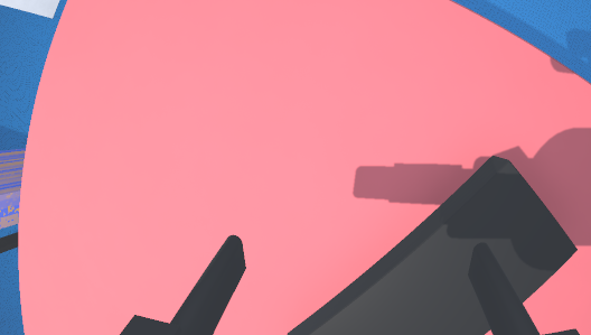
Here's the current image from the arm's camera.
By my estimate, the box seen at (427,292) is 7.9 inches from the camera.
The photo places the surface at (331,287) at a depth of 10.0 inches.
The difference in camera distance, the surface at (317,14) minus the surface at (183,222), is -1.9 inches.
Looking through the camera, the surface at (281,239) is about 10.2 inches away.
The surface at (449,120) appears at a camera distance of 8.6 inches.
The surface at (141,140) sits 11.1 inches from the camera.
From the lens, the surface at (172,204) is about 11.0 inches away.
